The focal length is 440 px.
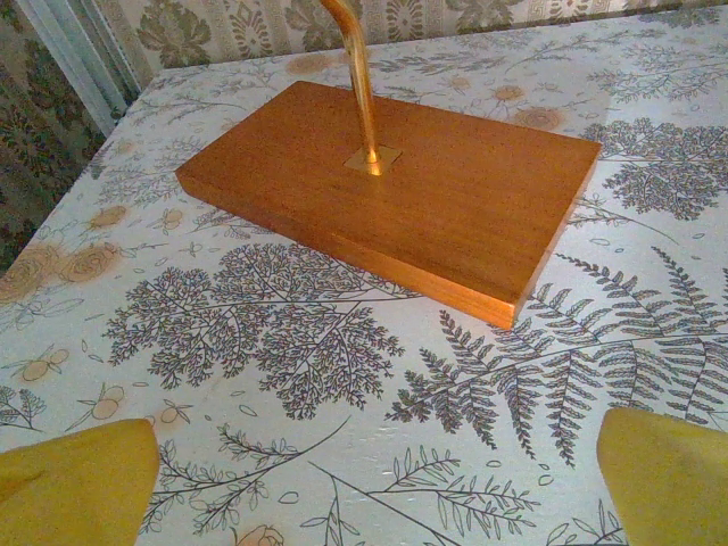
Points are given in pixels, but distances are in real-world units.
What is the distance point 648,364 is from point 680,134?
16.3cm

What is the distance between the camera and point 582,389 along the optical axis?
6.49 inches

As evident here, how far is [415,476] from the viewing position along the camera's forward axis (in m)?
0.153

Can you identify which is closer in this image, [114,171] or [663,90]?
[663,90]

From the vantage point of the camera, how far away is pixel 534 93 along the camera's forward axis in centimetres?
30.5

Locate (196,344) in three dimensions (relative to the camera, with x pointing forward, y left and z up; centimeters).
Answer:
(20.3, 7.9, -3.2)

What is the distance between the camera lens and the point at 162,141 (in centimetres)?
33.1

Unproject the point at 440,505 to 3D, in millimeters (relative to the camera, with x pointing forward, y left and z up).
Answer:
(146, -24, -77)

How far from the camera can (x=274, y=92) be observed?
1.172 ft

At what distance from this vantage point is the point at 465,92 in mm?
319

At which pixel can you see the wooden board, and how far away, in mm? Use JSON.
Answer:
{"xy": [387, 188], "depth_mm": 233}

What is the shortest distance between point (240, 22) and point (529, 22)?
26.0cm

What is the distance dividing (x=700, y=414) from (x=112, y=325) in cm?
25.2

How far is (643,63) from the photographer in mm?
313

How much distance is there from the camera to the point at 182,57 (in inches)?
16.67

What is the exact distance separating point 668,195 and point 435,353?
15.1 centimetres

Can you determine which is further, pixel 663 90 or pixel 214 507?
pixel 663 90
